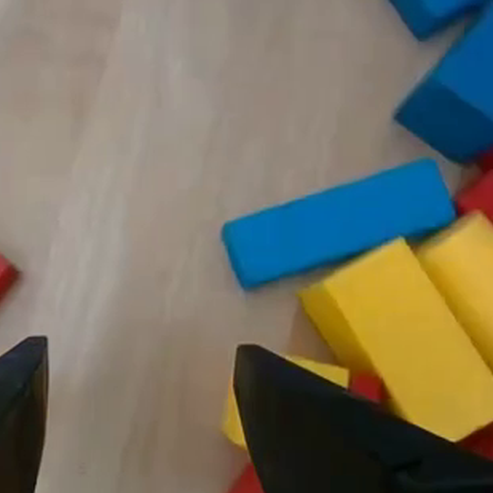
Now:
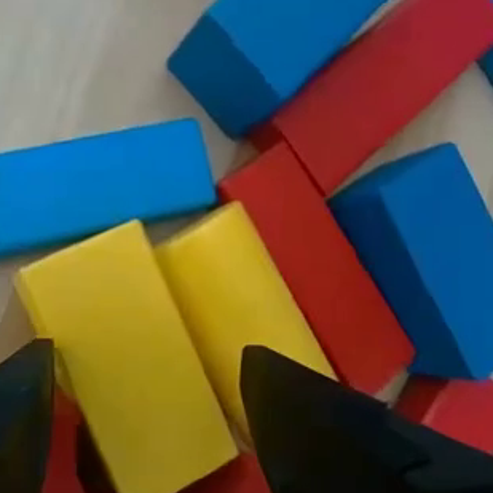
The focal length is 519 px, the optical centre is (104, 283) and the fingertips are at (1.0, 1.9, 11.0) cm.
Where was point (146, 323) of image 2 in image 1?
[422, 313]
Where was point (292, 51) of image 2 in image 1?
out of view
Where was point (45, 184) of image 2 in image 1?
[320, 221]
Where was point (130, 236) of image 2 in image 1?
[399, 249]
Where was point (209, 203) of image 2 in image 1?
[452, 217]
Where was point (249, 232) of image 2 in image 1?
out of view
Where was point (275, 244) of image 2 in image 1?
out of view
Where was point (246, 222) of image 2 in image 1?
[490, 227]
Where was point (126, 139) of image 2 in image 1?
[379, 181]
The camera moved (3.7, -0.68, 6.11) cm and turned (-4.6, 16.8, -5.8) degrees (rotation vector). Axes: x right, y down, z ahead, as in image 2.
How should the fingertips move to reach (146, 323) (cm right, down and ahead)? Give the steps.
In image 1: (422, 313)
Lens distortion: small
Without the rotation = (422, 313) rotated by (4.6, -16.8, 5.8) degrees = (238, 291)
Shift in x = 238 - 146 = 92 px
Pixels from centre = 238 - 104 = 134 px
Depth = (focal length × move right - pixels from centre × move ahead) / shift = (519 × 3.7 - 134 × 6.11) / 92 = (1920.3 - 818.74) / 92 = 1101.56 / 92 = 12.0 cm
Right of the camera = (x - centre x) × depth / focal length = (146 - 104) × 12.0 / 519 = 1.0 cm
Down from the camera = (y - centre y) × depth / focal length = (323 - 283) × 12.0 / 519 = 0.9 cm
Offset = (right, down, depth) - fingertips = (1.0, 0.9, 12.0) - (1.0, 1.9, 11.0) = (0.0, -1.0, 1.0) cm
Between the fingers? maybe
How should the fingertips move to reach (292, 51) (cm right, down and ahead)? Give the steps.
In image 1: out of view, so can't triangulate
Estimated depth ≈ 12.8 cm
Right of the camera = (x - centre x) × depth / focal length = (292 - 104) × 12.8 / 519 = 4.6 cm
Down from the camera = (y - centre y) × depth / focal length = (51 - 283) × 12.8 / 519 = -5.7 cm
Offset = (right, down, depth) - fingertips = (4.6, -5.7, 12.8) - (1.0, 1.9, 11.0) = (3.6, -7.6, 1.8) cm
Between the fingers? no
